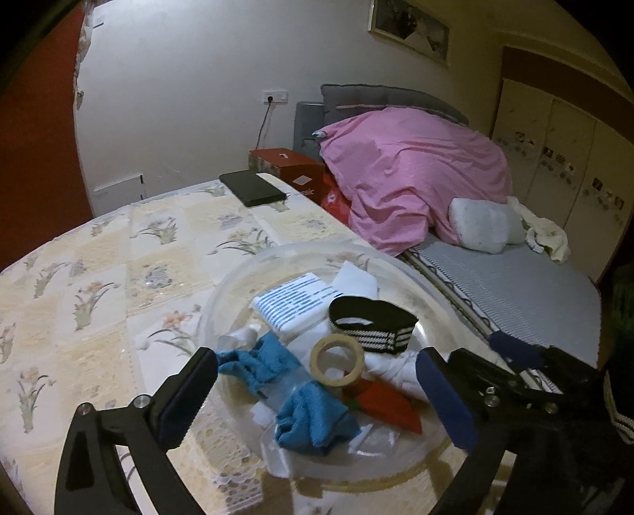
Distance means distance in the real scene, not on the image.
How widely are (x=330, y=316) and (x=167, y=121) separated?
1672 millimetres

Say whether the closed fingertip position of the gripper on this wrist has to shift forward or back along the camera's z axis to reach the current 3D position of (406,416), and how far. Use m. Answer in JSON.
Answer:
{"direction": "forward", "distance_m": 0.019}

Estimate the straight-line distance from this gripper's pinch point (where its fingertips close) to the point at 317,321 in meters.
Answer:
0.076

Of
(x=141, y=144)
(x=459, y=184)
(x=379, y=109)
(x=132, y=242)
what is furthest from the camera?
(x=379, y=109)

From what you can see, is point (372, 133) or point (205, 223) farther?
point (372, 133)

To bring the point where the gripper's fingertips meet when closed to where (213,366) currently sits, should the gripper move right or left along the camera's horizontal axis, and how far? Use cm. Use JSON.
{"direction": "left", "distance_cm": 4.7}

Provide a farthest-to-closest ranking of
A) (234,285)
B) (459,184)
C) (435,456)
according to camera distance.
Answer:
1. (459,184)
2. (234,285)
3. (435,456)

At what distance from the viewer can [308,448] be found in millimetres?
110

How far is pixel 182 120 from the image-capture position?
1135mm

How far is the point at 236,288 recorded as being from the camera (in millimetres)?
248

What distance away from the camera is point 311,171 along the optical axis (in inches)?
50.50

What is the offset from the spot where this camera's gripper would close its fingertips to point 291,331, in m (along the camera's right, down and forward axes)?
(-0.022, 0.007, 0.063)

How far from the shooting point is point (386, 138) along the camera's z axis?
3.269 feet

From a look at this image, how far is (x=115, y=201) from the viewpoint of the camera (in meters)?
1.185

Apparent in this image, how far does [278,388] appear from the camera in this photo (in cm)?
14.0

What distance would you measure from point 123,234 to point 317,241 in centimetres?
30.7

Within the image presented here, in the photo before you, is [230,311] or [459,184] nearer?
[230,311]

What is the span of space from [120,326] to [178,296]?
7.5 cm

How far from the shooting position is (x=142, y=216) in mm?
327

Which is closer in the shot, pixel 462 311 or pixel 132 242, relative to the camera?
pixel 132 242

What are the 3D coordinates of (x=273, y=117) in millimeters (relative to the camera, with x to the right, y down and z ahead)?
(-318, -1127, 1419)

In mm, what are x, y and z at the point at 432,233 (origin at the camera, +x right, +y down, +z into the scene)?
(534, -214, 1052)

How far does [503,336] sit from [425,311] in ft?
0.333

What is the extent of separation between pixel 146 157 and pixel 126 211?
132.1 cm

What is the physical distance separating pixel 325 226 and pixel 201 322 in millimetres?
226

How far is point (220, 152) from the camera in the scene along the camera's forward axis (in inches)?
55.54

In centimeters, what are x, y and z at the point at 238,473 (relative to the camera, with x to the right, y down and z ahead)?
(-5.5, 13.4, 12.3)
